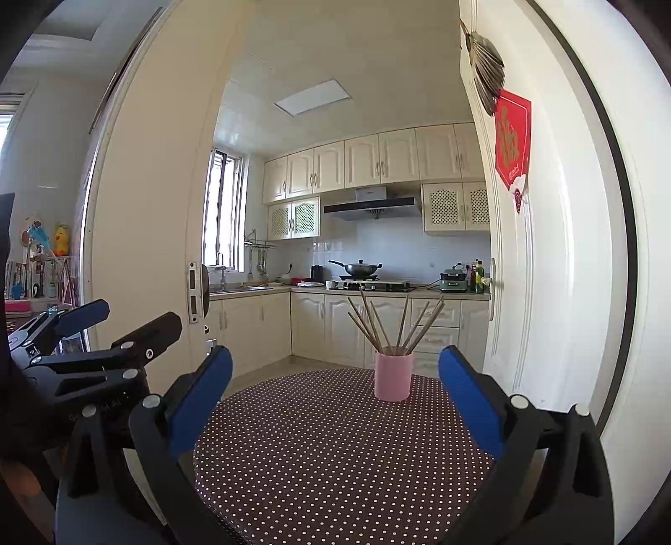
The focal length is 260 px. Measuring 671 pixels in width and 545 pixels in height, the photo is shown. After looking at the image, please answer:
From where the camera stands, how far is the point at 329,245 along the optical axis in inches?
114.89

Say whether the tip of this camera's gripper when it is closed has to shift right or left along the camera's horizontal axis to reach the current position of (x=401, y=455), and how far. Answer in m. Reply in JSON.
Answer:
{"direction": "right", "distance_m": 0.107}

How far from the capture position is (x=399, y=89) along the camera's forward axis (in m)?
1.565

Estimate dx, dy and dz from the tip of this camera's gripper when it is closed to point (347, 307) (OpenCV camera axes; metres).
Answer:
(0.114, 0.274, 2.164)

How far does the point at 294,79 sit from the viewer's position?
1.490m

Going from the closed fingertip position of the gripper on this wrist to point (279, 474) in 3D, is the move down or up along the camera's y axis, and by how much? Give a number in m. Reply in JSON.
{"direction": "down", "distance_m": 0.257}

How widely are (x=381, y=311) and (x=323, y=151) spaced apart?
5.711 ft

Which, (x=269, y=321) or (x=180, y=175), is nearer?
(x=180, y=175)

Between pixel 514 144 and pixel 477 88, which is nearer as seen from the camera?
pixel 514 144

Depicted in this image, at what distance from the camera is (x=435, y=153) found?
201.6 cm

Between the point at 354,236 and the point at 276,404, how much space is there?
2397mm

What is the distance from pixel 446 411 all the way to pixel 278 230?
279.6cm

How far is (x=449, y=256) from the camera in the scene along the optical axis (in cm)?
232.2

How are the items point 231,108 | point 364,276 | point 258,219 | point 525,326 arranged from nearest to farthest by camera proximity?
point 525,326, point 231,108, point 364,276, point 258,219

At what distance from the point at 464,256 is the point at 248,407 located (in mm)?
2315

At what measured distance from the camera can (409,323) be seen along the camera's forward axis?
6.645ft

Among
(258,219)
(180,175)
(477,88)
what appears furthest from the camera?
(258,219)

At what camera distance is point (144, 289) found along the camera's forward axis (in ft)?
1.346

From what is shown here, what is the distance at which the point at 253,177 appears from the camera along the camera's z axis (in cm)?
280.4

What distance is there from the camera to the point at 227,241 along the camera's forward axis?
2.626 m

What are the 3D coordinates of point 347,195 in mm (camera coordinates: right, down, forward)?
(132, -788, 2563)

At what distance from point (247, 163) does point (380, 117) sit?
159.6 centimetres

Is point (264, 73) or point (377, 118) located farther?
point (377, 118)

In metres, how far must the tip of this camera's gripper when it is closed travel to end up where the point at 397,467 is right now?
0.320

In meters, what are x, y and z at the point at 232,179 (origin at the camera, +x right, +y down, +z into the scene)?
(-1.156, -1.072, 2.672)

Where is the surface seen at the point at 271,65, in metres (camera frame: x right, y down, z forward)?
(-0.429, -1.415, 1.304)
